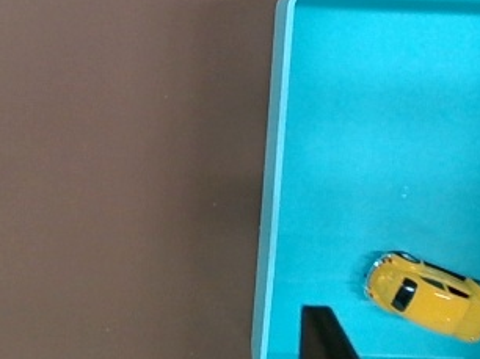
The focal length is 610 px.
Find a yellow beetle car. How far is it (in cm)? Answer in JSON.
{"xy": [432, 295], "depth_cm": 45.5}
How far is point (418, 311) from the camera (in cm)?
45.9
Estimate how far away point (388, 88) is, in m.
0.460
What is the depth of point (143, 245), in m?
0.490
